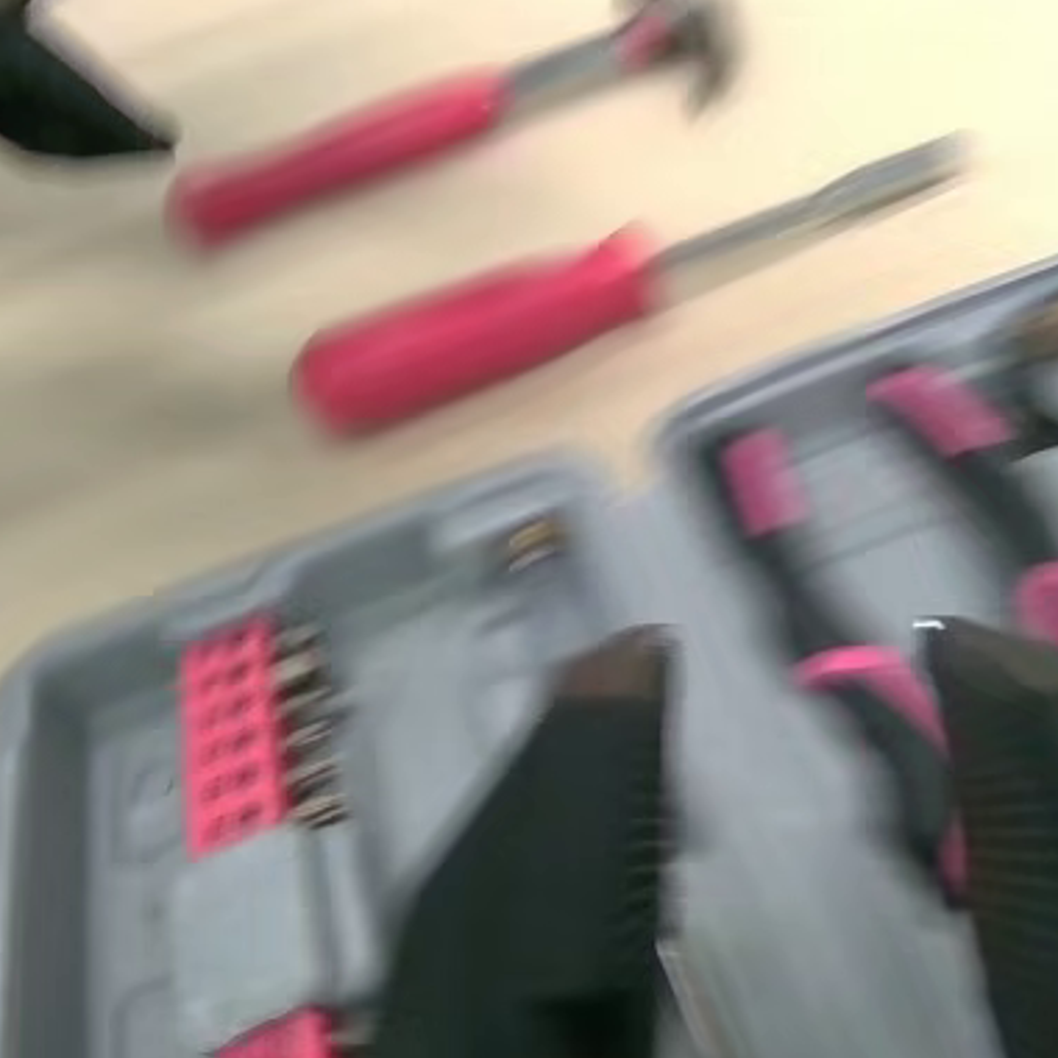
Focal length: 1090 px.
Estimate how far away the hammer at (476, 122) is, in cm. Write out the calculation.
Real span ~ 18.6 cm
Edges: (211, 247), (730, 3)
Span in the image = sqrt((730 - 211)**2 + (247 - 3)**2) = 573 px
Depth = focal length * real span / span in the image = 1090 * 18.6 / 573 = 35.4 cm
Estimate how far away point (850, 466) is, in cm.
21.5
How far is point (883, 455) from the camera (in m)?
0.21
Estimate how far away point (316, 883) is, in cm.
16.5
